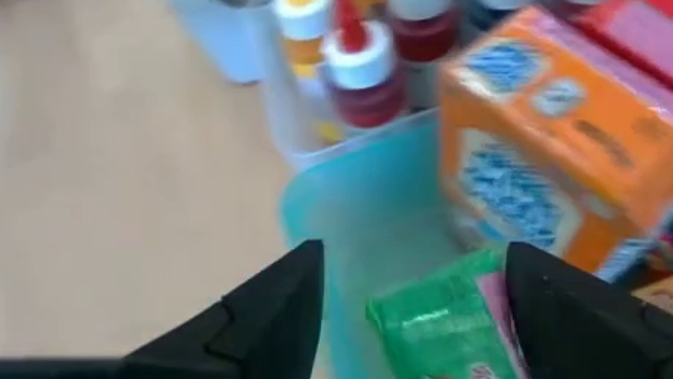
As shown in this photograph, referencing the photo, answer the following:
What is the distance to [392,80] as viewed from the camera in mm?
205

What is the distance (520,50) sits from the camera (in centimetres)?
13.8

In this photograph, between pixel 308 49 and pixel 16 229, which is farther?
pixel 16 229

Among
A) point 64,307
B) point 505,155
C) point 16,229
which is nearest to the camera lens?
point 505,155

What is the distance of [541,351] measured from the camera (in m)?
0.09

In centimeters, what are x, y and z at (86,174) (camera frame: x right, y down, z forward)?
(-16.6, -1.0, 33.1)

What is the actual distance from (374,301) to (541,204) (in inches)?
2.55

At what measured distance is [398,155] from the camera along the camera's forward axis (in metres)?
0.22

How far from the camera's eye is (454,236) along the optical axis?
9.25 inches

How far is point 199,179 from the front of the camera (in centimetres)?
30.7

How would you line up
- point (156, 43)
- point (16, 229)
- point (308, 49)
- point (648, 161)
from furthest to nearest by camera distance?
point (156, 43) > point (16, 229) > point (308, 49) > point (648, 161)

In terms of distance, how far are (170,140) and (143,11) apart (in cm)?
15.2

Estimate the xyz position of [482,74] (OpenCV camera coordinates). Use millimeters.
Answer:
(43, -34, 138)

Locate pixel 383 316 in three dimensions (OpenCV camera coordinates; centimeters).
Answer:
(1.2, 3.1, 11.5)

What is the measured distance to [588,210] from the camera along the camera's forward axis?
12.8 centimetres

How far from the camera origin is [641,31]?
0.436 ft

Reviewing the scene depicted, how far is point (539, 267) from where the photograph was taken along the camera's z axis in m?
0.09

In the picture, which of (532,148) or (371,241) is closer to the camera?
(532,148)

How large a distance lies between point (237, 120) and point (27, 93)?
0.19m

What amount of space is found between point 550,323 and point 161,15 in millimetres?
407

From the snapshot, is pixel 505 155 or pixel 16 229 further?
pixel 16 229

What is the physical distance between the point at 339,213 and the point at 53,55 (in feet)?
1.03

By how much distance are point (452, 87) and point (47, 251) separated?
27.3 cm
